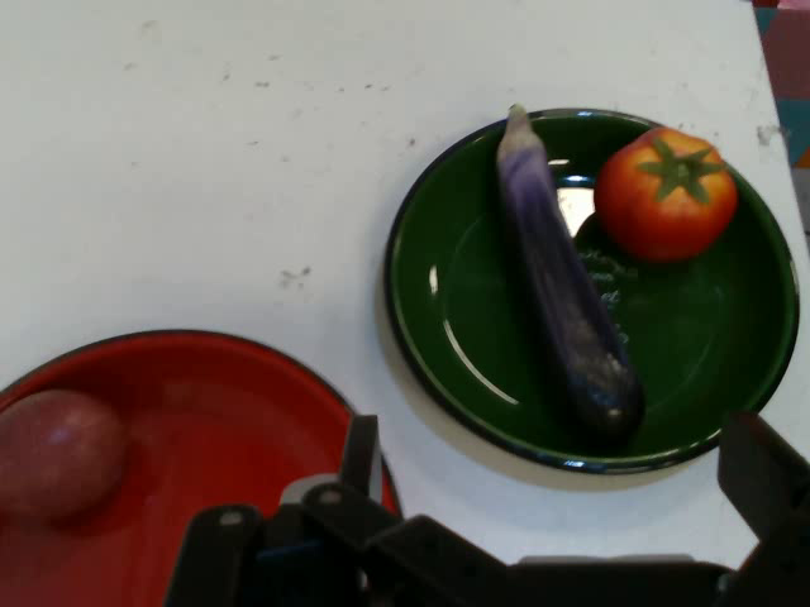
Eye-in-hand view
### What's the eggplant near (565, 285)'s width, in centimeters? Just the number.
3.4

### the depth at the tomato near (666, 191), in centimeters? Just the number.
41.1

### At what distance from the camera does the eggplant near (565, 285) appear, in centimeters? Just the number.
41.0

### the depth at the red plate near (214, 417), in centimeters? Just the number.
41.6

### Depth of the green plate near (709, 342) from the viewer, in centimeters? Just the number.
43.6

